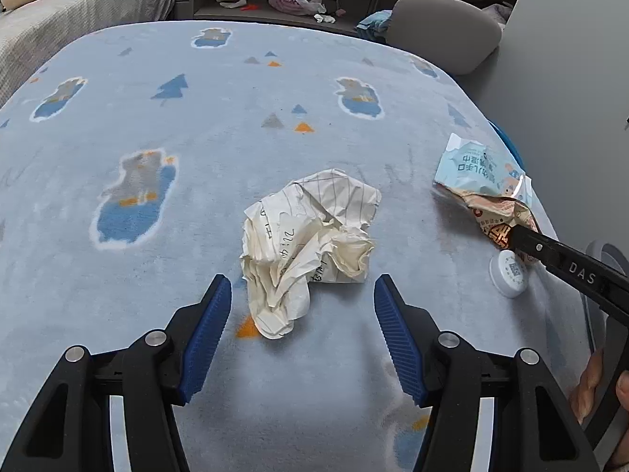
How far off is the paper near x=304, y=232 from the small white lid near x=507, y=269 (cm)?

about 16.3 centimetres

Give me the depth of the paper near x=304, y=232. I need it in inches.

about 5.5 inches

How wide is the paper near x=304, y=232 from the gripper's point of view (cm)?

about 5.5 centimetres

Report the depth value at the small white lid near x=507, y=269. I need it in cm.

about 17.9 centimetres

